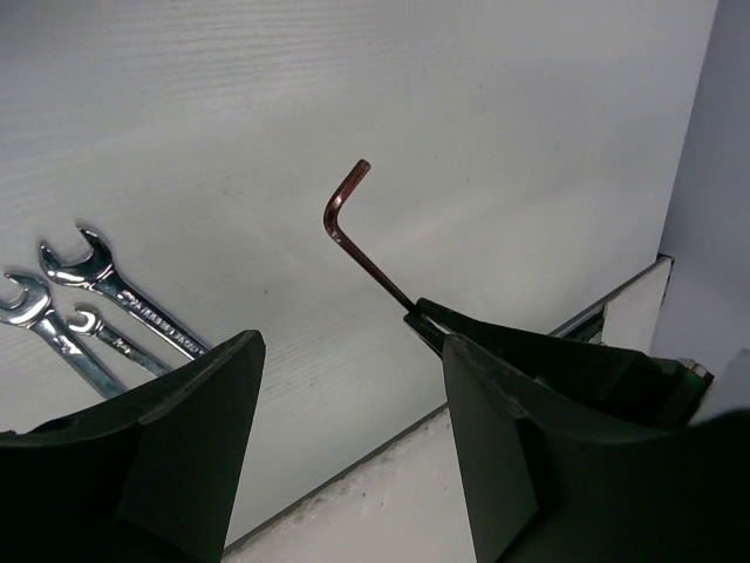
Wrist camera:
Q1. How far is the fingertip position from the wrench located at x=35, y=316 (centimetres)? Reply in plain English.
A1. 16.4cm, roughly.

